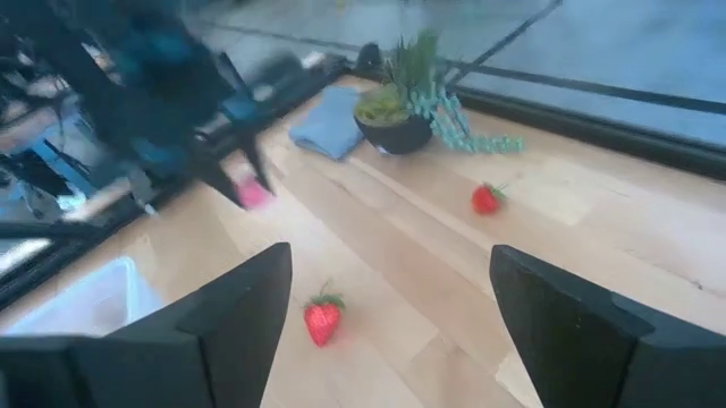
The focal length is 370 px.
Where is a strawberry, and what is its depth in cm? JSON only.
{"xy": [323, 307], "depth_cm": 31.8}
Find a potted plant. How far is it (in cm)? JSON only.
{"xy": [394, 128], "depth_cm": 42.4}
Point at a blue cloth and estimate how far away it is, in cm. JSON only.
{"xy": [326, 134], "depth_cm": 53.5}
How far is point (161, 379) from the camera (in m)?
0.046
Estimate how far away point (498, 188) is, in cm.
37.6
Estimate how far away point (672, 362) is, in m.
0.052
